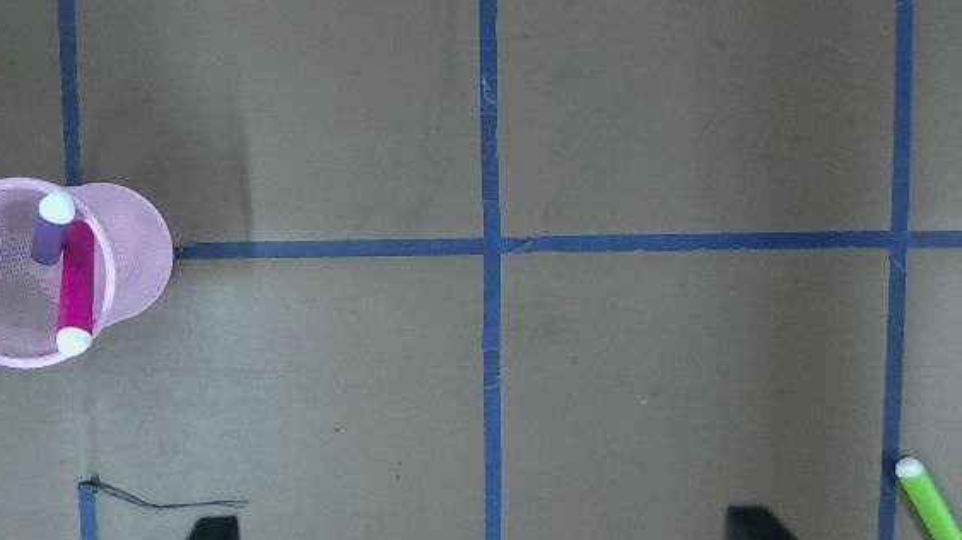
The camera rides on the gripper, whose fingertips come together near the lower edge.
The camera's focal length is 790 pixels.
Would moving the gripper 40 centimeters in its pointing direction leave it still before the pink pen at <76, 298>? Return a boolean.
false

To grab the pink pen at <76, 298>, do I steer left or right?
left

